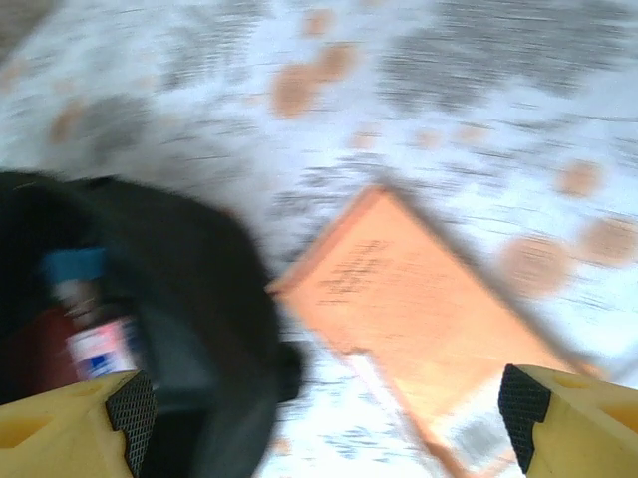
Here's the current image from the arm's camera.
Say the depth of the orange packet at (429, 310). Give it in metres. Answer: About 0.237 m.
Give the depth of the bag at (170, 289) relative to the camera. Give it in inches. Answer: About 9.3 in.
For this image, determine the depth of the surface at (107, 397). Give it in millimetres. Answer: About 76 mm.
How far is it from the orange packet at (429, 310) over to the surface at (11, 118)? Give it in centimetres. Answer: About 65.1 cm.
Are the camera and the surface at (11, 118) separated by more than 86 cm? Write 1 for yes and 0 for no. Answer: 0
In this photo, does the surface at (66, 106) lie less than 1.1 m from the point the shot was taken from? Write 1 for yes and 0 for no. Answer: 1
